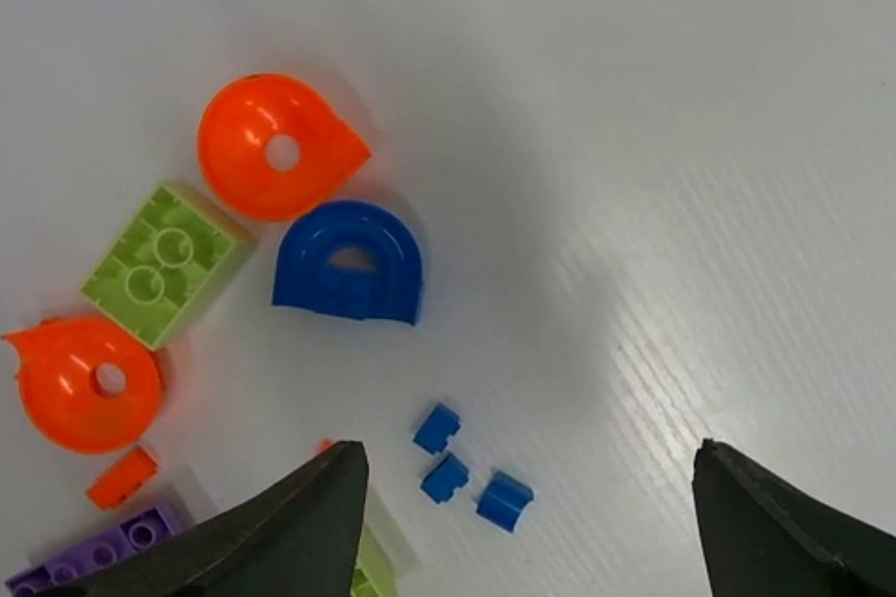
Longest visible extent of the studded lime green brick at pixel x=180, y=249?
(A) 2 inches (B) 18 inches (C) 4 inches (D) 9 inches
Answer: A
